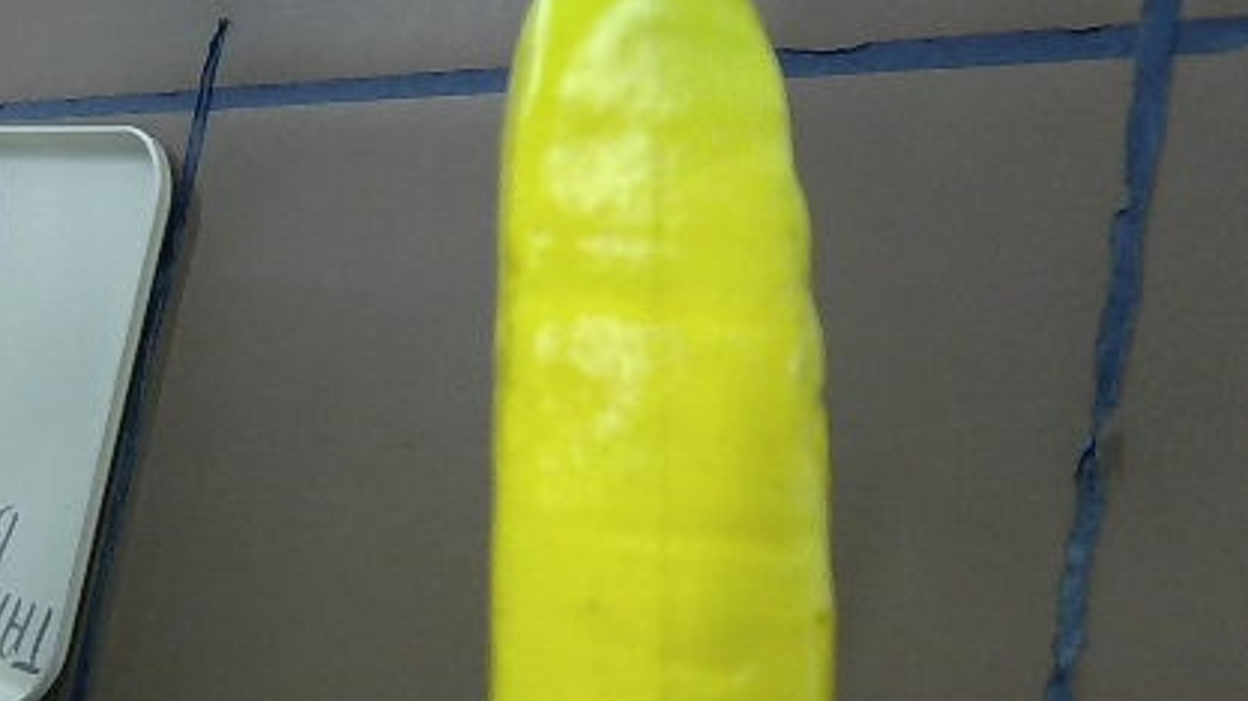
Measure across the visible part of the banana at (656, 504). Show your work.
Physical size ≈ 3.2 cm
Edge pixels: (495, 504), (827, 504)
Apparent size = 827 − 495 = 332 px
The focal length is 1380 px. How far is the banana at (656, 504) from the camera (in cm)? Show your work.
Distance = focal length × physical size ÷ apparent size = 1380 × 3.2 ÷ 332 = 13.3 cm
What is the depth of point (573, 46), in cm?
13.9
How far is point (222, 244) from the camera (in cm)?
59.4
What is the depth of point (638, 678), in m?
0.123
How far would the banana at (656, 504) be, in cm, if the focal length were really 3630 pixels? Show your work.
Distance = focal length × physical size ÷ apparent size = 3630 × 3.2 ÷ 332 = 35.0 cm
